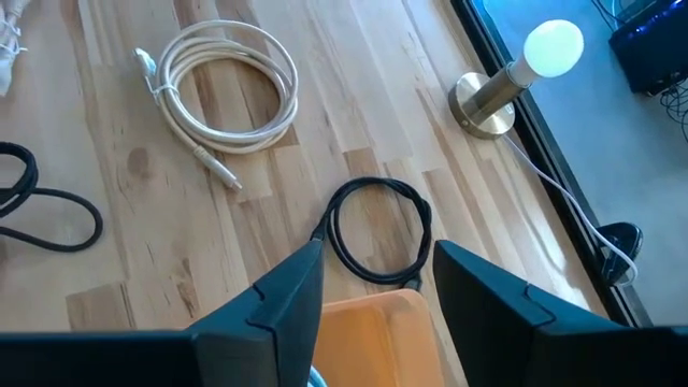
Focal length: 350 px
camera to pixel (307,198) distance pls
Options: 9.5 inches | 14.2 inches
14.2 inches
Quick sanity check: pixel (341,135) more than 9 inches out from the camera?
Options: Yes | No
Yes
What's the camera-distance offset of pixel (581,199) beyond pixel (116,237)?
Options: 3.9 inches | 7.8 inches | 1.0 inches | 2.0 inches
7.8 inches
